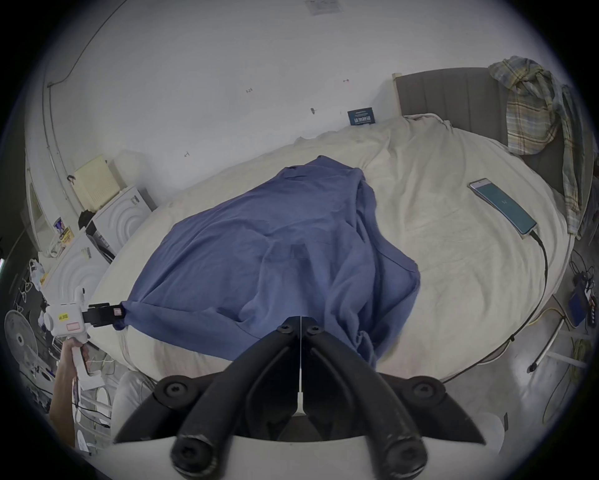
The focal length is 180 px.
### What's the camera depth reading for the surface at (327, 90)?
85.7 cm

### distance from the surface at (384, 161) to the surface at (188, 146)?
134.7 cm

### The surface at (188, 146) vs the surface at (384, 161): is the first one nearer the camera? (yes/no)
No

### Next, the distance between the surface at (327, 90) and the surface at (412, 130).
67.9 cm

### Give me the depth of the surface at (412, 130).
51.5 cm

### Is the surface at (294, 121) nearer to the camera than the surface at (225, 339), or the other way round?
The surface at (225, 339)

